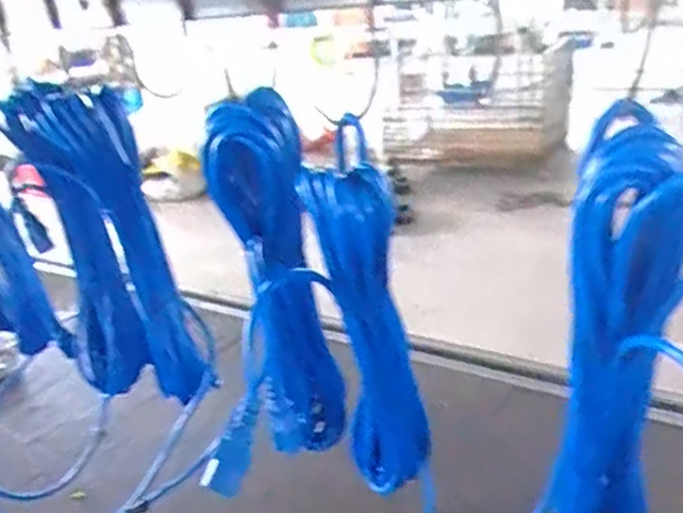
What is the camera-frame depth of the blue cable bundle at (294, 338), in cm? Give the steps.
Edge pixels: (241, 99), (306, 449)
Physical span across the line of sight: about 31.4 cm
Span in the image = sqrt((306 - 241)^2 + (449 - 99)^2) = 356 px
Focal length: about 710 px
Distance from the camera = focal length * physical span / span in the image = 710 * 31.4 / 356 = 62.6 cm
